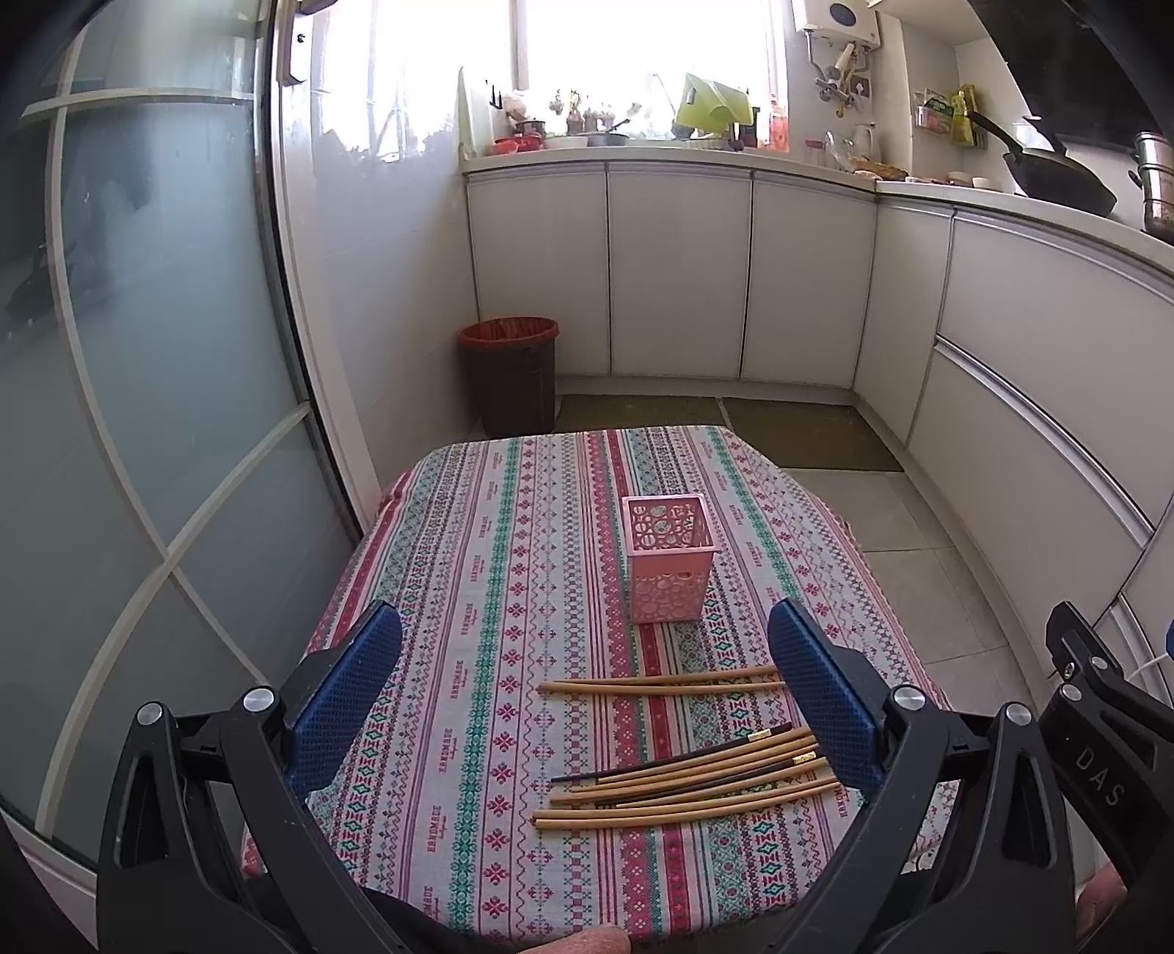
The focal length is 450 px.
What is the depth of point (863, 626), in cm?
38.2
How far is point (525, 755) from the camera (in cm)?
30.6
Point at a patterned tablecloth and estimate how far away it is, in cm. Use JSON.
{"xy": [470, 588], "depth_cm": 46.0}
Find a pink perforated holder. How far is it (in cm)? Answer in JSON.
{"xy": [668, 560], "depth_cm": 36.1}
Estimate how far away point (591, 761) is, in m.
0.303
